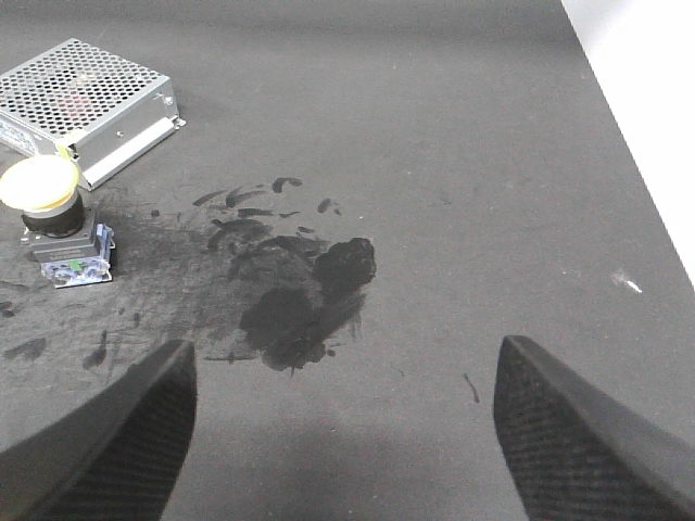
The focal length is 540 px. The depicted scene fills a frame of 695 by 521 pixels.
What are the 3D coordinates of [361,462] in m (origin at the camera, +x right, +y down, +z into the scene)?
(0.007, 0.108, 0.265)

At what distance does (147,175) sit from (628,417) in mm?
375

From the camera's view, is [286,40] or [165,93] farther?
[286,40]

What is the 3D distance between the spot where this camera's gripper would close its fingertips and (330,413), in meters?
0.17

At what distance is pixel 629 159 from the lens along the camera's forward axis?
0.42 metres

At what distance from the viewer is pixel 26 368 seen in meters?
0.29

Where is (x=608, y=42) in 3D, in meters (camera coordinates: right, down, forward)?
(0.231, -0.177, 0.478)

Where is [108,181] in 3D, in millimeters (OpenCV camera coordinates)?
(-173, -45, 392)

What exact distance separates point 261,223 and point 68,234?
4.62 inches

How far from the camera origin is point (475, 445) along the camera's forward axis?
0.27m

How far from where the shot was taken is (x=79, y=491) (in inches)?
2.72

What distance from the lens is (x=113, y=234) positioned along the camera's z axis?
35.6 centimetres

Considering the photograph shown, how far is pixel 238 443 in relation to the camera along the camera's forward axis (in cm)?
27.0

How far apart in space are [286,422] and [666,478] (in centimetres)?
23.1

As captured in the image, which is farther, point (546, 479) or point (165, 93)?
point (165, 93)

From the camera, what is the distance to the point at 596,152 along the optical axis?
425 mm

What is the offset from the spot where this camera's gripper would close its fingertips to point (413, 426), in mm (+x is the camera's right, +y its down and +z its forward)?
(34, 64, 157)

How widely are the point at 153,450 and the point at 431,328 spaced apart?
237mm

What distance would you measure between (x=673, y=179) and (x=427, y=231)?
171mm

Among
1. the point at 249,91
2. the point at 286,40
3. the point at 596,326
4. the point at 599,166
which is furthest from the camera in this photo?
the point at 286,40

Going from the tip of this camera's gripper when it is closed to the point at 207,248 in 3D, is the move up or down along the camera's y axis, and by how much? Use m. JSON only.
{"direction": "up", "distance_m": 0.027}

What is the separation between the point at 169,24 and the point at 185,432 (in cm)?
52.6

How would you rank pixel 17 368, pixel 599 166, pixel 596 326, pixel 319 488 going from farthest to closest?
pixel 599 166, pixel 596 326, pixel 17 368, pixel 319 488

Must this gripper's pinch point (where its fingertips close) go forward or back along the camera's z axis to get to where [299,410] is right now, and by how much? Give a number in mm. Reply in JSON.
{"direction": "forward", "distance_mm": 161}

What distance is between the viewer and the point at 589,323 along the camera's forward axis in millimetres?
320

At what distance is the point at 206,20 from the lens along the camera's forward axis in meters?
0.55

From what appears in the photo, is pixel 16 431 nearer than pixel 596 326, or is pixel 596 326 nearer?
pixel 16 431
